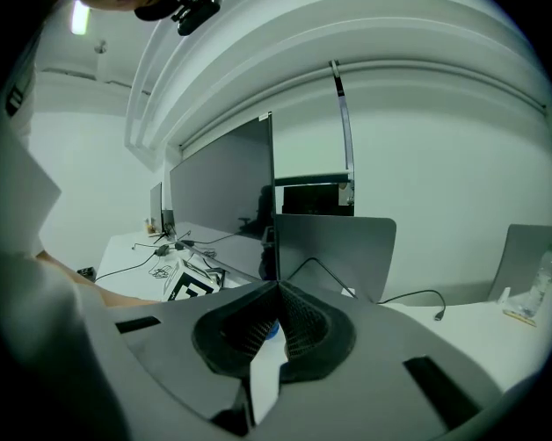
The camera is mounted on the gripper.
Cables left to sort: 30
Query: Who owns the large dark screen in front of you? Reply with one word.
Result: Unknown
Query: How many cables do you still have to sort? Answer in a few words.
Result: 30 cables
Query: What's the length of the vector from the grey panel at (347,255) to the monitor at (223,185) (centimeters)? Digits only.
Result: 36.3
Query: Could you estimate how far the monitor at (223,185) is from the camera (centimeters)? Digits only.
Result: 32.2
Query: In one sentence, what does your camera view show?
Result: A wide-angle view past a gripper shows a white-walled room with computer monitors and cables on white work surfaces.
